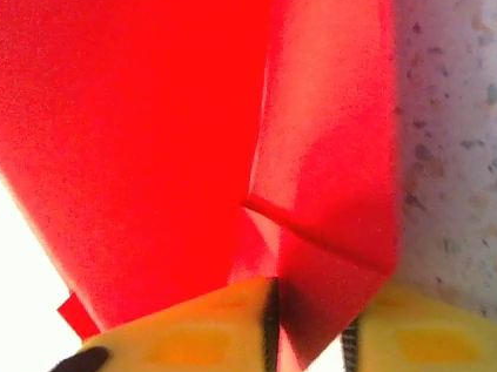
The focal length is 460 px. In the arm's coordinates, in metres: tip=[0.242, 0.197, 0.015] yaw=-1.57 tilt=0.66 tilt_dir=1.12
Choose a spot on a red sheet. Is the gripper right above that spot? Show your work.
Red sheet: pixel (159, 33)
Spot straight below the gripper: (310, 299)
Error right in the image ≈ -0.032 m
Error up in the image ≈ 0.054 m
Image right, in the arm's axes = (cos(yaw), sin(yaw)) = (cos(-1.57), sin(-1.57)) = (0.001, -1.000)
Image up, in the arm's axes = (-sin(yaw), cos(yaw)) = (1.000, 0.001)
Move = error right × image right + error up × image up = -0.032 × (0.001, -1.000) + 0.054 × (1.000, 0.001) = (0.054, 0.032) m
Target = tip + move = (0.242, 0.197) + (0.054, 0.032) = (0.296, 0.229) m
Distance to move = √(0.054² + 0.032²) = 0.063 m
Lined up (within 0.02 m)? 0.063 ≥ 0.02, so no
